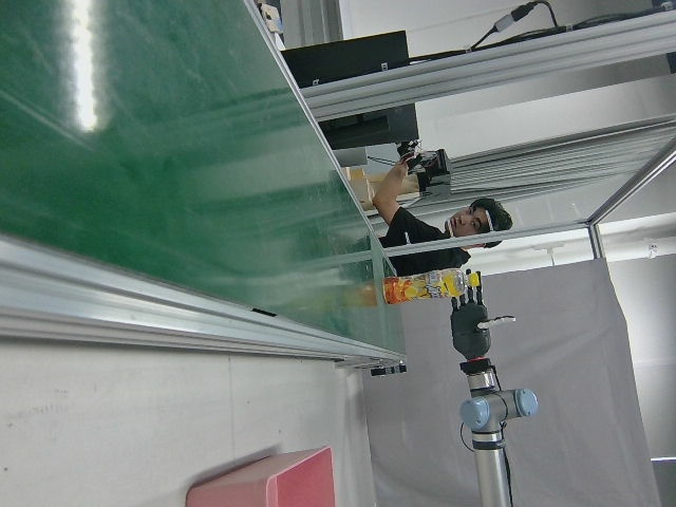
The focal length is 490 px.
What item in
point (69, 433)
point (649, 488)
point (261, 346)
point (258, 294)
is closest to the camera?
point (258, 294)

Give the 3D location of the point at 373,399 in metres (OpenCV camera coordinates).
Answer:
(0.124, 0.545, 1.810)

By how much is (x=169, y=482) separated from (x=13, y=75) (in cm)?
51.4

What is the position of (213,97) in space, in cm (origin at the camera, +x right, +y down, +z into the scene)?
(-7.4, -9.1, 28.6)

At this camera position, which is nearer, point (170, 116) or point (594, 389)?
point (170, 116)

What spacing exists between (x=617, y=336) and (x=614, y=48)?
50.33 inches

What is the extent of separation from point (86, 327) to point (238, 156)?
0.17 meters

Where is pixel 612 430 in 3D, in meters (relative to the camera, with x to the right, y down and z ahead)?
(0.912, 0.595, 1.628)

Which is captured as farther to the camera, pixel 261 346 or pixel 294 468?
pixel 294 468

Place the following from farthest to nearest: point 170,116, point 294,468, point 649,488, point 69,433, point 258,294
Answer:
1. point 649,488
2. point 294,468
3. point 69,433
4. point 258,294
5. point 170,116

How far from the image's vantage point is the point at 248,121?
342 millimetres

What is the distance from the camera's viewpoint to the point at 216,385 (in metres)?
0.68

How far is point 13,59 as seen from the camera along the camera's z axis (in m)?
0.14

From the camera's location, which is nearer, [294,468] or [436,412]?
[294,468]

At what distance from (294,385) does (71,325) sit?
891mm

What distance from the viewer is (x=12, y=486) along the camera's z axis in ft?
1.15

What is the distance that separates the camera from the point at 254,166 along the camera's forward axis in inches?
13.47

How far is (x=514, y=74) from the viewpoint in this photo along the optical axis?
74.2 cm

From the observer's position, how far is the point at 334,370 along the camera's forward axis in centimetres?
140.4

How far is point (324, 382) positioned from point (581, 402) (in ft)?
3.17

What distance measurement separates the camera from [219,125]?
0.944 feet

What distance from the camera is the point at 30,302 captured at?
144 mm

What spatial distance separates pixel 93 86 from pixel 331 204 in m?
0.47
